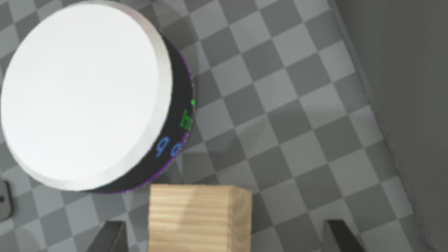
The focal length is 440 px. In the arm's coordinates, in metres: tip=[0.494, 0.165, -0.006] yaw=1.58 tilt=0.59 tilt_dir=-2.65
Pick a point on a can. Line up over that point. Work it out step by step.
Can: pixel (96, 100)
Going straight down, the gripper lands at: (236, 236)
Error right in the image ≈ -0.050 m
Error up in the image ≈ 0.056 m
Image right, in the arm's axes = (cos(yaw), sin(yaw)) = (cos(1.58), sin(1.58)) = (-0.009, 1.000)
Image up, in the arm's axes = (-sin(yaw), cos(yaw)) = (-1.000, -0.009)
Move = error right * image right + error up * image up = -0.050 * (-0.009, 1.000) + 0.056 * (-1.000, -0.009) = (-0.056, -0.051) m
Goal = tip + move = (0.494, 0.165) + (-0.056, -0.051) = (0.438, 0.114) m
Length of the move = sqrt((-0.056)^2 + (-0.051)^2) = 0.076 m
Lined up already (within 0.02 m)? 0.076 >= 0.02, so no
